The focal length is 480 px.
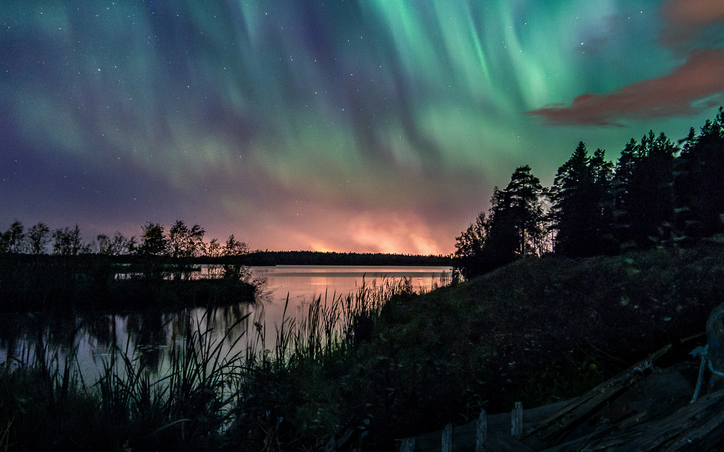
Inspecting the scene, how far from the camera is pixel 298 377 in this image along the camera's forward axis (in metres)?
8.57

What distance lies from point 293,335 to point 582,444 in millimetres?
9260

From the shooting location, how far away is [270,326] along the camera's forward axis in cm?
1975

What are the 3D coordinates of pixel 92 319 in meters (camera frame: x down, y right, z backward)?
(1.65, -4.79, -8.47)

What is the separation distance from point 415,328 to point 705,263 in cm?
612

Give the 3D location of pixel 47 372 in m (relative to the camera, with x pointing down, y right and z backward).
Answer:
(1.67, -3.61, -5.50)

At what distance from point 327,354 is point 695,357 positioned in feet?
24.1

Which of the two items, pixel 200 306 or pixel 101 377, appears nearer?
pixel 101 377

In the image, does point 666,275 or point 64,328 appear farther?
point 64,328

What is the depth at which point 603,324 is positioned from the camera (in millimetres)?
7473

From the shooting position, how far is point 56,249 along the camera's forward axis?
19717mm

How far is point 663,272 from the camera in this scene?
30.7ft

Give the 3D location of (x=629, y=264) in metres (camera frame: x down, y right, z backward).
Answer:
(0.94, 6.73, -12.38)

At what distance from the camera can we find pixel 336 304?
12368 millimetres

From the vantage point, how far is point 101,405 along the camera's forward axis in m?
6.13

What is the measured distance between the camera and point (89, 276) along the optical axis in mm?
20618

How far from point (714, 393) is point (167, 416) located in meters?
5.98

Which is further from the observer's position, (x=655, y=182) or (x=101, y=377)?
(x=655, y=182)

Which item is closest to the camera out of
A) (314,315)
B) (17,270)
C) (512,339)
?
(512,339)

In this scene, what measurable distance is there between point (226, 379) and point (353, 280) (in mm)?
49125

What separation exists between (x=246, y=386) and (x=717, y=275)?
25.1 ft

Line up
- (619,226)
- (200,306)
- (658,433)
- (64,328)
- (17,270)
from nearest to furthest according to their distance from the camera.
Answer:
(658,433), (64,328), (17,270), (200,306), (619,226)

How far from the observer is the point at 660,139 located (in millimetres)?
68642
